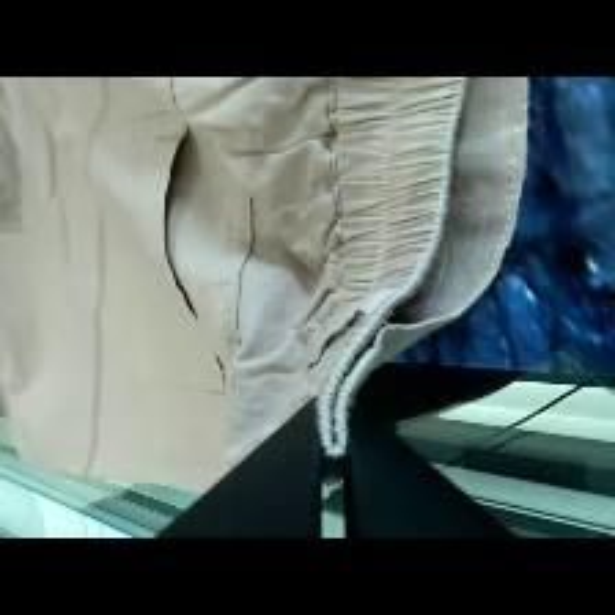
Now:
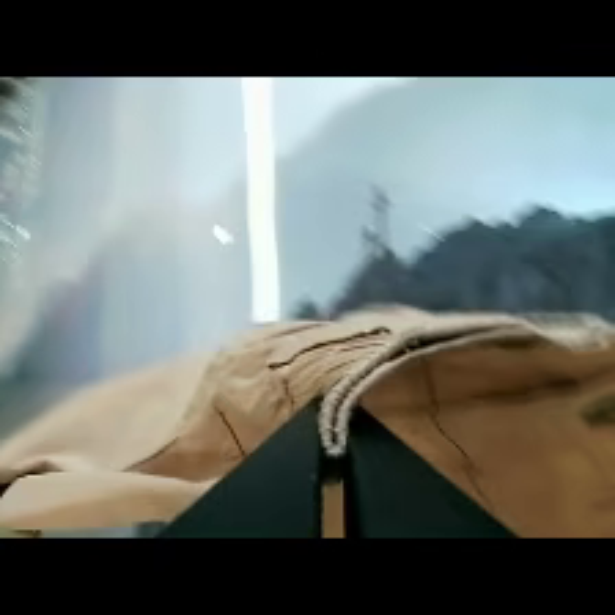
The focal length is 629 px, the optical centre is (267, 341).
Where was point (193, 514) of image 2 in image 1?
on the gripper
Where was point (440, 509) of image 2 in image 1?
on the gripper
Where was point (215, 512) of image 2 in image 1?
on the gripper
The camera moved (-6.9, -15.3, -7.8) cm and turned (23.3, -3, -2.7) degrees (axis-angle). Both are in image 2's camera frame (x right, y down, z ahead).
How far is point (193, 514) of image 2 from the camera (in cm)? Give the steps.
In image 1: it moves with the camera, so can't triangulate
Depth by eye ~ 10.2 cm
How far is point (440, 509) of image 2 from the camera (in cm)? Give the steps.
In image 1: it moves with the camera, so can't triangulate
Depth by eye ~ 10.4 cm
